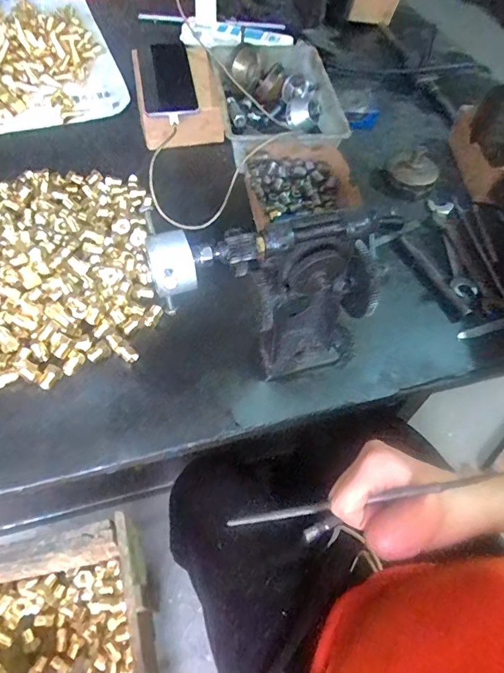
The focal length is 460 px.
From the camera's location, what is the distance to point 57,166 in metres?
0.69

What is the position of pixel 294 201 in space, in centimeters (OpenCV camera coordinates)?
(5.9, -18.6, 62.9)

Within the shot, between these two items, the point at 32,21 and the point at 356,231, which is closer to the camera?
the point at 356,231

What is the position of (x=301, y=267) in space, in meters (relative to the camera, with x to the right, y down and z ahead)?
(0.042, -0.057, 0.381)

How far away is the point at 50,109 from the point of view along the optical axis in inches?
27.88

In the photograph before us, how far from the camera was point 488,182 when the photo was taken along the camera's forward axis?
25.59 inches

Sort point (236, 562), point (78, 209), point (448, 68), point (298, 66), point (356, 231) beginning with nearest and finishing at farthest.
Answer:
point (356, 231), point (236, 562), point (78, 209), point (298, 66), point (448, 68)

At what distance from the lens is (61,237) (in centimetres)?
52.5

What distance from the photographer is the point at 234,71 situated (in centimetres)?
74.5

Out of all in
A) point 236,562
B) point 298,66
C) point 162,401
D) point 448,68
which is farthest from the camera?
point 448,68

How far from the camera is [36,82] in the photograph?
73.4 cm

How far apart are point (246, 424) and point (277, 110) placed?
1.670 ft

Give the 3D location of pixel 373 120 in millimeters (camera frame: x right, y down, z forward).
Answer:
(199, -355, 746)

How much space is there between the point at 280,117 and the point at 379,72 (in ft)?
0.89

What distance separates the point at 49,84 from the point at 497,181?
705mm

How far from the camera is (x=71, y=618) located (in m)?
0.51

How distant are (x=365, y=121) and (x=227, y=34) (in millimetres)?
319

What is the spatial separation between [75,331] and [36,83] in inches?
19.59

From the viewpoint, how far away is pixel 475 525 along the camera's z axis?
29.9 cm

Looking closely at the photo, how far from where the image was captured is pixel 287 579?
0.50 m

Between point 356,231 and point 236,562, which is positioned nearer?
point 356,231

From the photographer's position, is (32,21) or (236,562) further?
(32,21)

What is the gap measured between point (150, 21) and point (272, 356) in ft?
2.53
